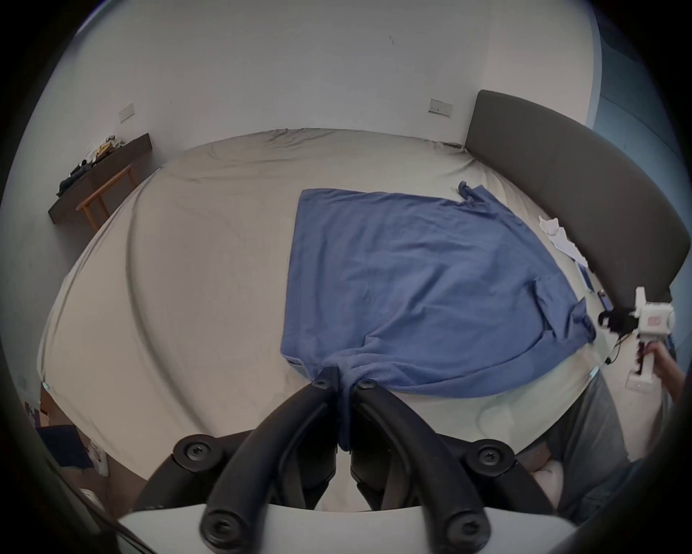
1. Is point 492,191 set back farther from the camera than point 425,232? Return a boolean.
true
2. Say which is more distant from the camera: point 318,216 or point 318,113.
point 318,113
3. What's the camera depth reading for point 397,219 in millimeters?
422
